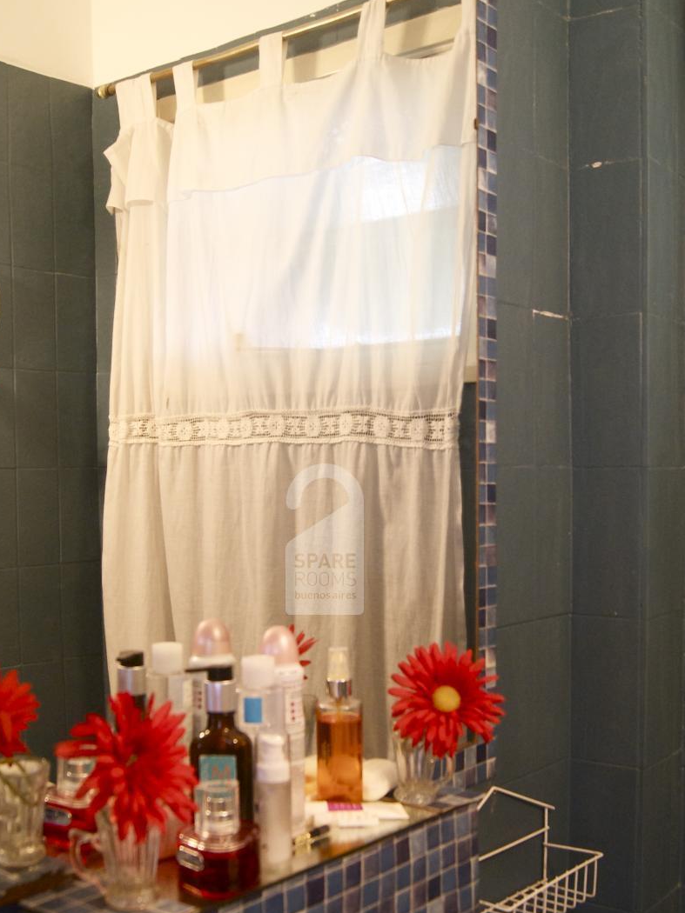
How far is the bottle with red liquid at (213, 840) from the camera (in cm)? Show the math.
Opposite edges: (216, 779), (216, 903)
True size ≈ 12.3 cm
Size in the image = 903 - 779 = 124 px
Focal length ≈ 1100 px
Depth = focal length * true size / size in the image = 1100 * 12.3 / 124 = 109.1 cm
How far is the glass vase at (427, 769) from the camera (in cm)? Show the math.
Opposite edges: (421, 744), (421, 808)
True size ≈ 8.2 cm
Size in the image = 808 - 744 = 64 px
Depth = focal length * true size / size in the image = 1100 * 8.2 / 64 = 140.9 cm
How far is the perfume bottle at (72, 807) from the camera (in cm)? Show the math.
Opposite edges: (62, 757), (63, 853)
True size ≈ 9.7 cm
Size in the image = sqrt((63 - 62)^2 + (853 - 757)^2) = 96 px
Depth = focal length * true size / size in the image = 1100 * 9.7 / 96 = 111.1 cm
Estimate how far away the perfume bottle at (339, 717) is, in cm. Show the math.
Opposite edges: (339, 646), (338, 806)
True size ≈ 20.0 cm
Size in the image = sqrt((339 - 338)^2 + (806 - 646)^2) = 160 px
Depth = focal length * true size / size in the image = 1100 * 20.0 / 160 = 137.5 cm
